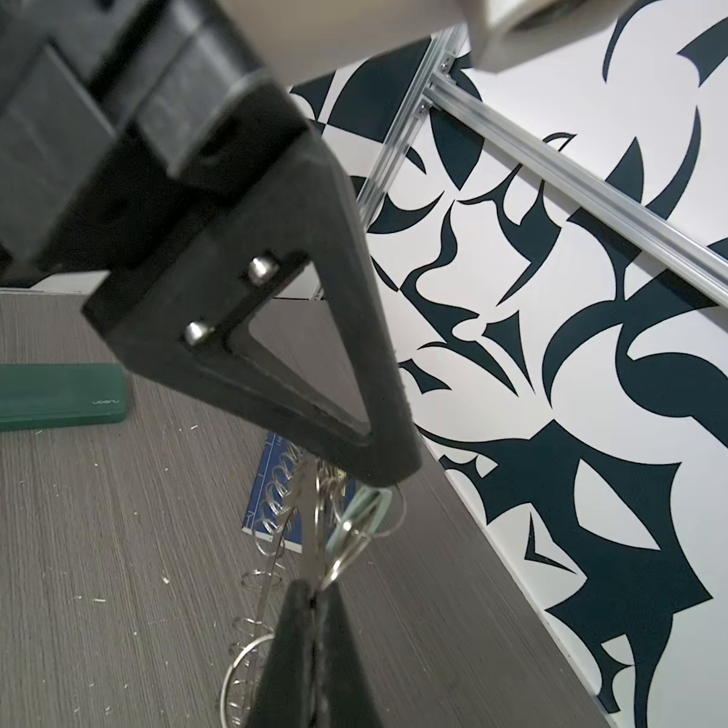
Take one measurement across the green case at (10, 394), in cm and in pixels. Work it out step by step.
Physical size ≈ 7.2 cm
Opposite edges: (8, 365), (13, 429)
Size in pixels = √((13 − 8)² + (429 − 365)²) = 64 px
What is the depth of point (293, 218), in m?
0.085
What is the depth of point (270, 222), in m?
0.085
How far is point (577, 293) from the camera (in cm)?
53.0
